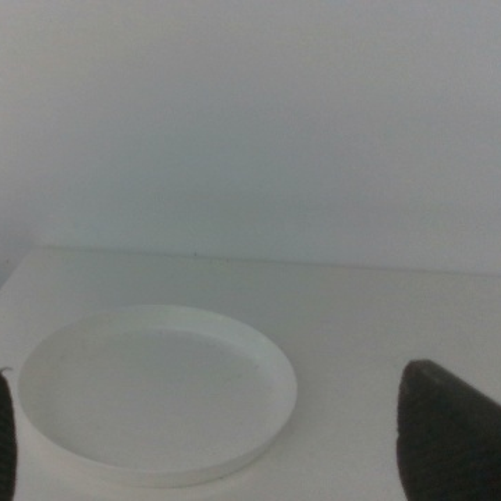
forward gap from the jaw tips along the gripper's axis to the white bowl near [203, 383] = 0.276 metres
